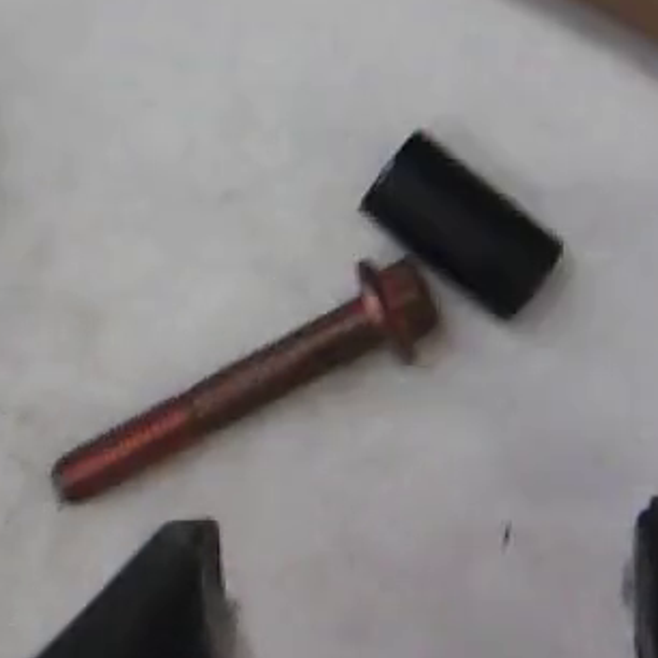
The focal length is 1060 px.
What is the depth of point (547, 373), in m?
0.19
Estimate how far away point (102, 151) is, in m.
0.19
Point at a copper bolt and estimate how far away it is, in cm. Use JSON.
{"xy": [392, 312], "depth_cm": 18.0}
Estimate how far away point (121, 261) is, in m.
0.19
